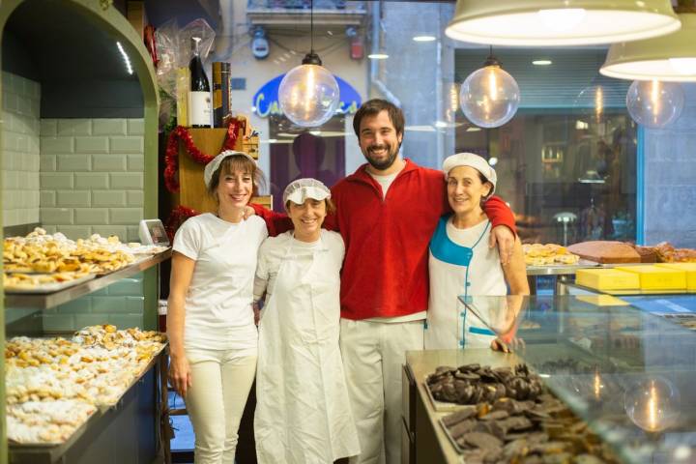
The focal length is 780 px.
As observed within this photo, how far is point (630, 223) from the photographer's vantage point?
351 inches

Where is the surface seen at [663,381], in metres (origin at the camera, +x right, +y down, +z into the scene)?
(0.97, 0.46, 2.38)

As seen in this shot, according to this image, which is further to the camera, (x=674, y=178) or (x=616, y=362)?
(x=674, y=178)

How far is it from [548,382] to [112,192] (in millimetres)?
2736

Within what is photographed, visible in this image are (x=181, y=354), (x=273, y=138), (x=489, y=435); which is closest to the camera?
(x=489, y=435)

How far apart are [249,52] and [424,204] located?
5241 mm

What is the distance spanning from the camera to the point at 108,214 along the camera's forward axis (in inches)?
165

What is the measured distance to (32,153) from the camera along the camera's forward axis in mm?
3965

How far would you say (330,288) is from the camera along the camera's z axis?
11.9 ft

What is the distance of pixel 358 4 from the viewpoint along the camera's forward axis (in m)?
8.48

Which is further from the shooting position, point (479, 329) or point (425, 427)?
point (479, 329)

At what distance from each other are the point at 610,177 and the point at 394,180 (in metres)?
5.78

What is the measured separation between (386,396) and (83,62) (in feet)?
7.45

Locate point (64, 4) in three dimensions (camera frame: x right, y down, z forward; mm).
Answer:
(-1131, -908, 3092)

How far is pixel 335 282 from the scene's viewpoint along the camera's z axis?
144 inches

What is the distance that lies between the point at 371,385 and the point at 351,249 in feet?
2.18

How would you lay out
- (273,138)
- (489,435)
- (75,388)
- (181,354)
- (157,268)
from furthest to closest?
1. (273,138)
2. (157,268)
3. (181,354)
4. (75,388)
5. (489,435)

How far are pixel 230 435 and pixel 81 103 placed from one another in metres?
1.92

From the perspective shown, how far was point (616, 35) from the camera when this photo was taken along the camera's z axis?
195 centimetres

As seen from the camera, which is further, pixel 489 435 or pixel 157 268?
pixel 157 268

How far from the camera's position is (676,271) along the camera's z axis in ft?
13.6

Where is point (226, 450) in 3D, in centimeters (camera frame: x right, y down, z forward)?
(-54, 97, 345)

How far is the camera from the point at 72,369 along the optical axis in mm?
3018
